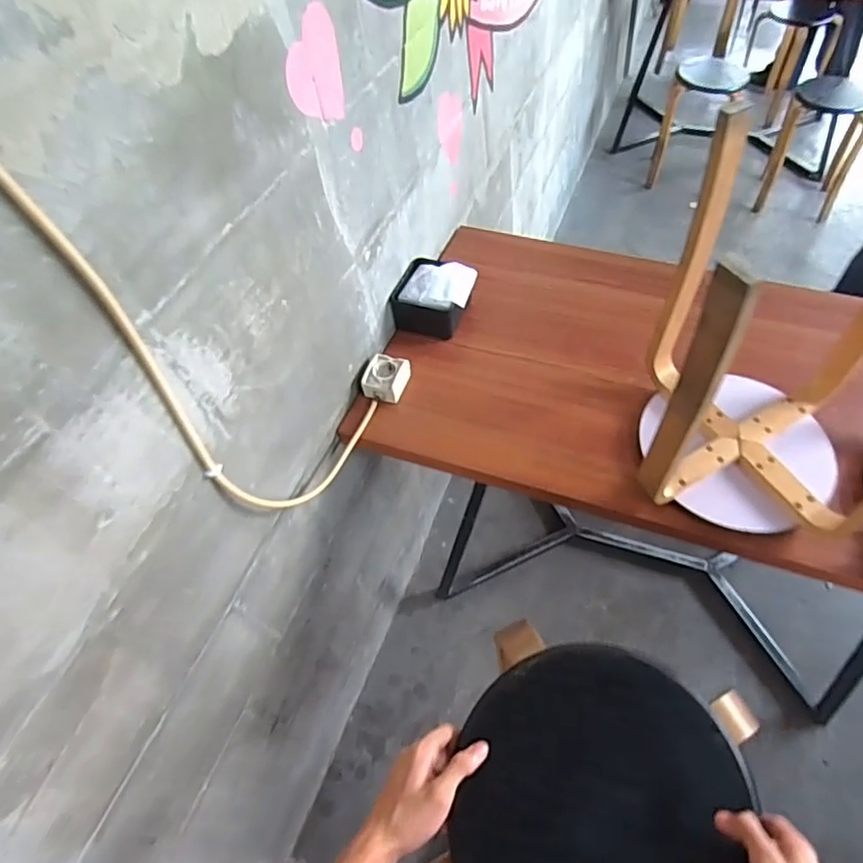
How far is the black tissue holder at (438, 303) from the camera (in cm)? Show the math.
Opposite edges: (445, 261), (417, 334)
Actual span ≈ 14.8 cm
Span in the image = √((445 - 417)² + (334 - 261)²) = 78 px
Focal length ≈ 560 px
Depth = focal length · actual span / span in the image = 560 · 14.8 / 78 = 106.3 cm
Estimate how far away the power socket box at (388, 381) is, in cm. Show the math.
Opposite edges: (362, 374), (407, 384)
Actual span ≈ 8.1 cm
Span in the image = √((407 - 362)² + (384 - 374)²) = 46 px
Depth = focal length · actual span / span in the image = 560 · 8.1 / 46 = 98.6 cm
